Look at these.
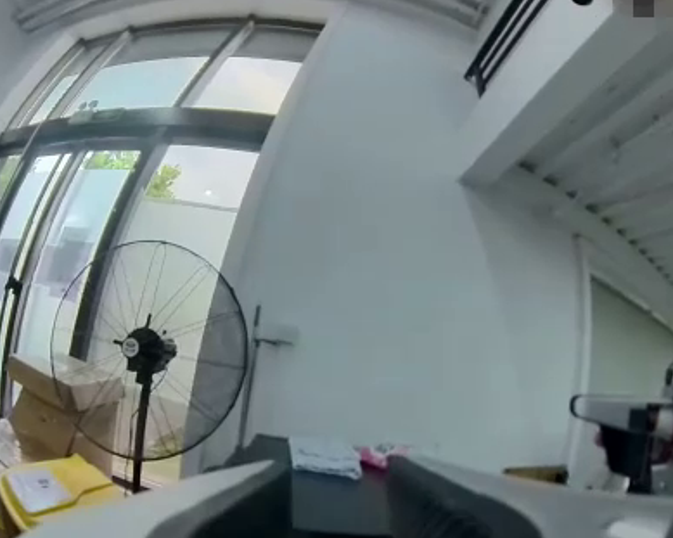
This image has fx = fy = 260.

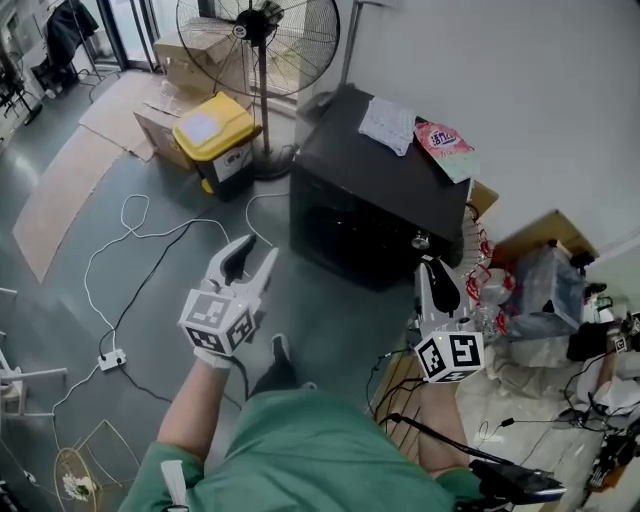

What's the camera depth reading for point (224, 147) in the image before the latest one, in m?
1.76 m
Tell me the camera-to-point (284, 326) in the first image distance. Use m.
1.13 m
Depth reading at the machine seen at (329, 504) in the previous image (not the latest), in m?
0.40 m
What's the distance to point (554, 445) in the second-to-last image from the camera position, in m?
1.15 m
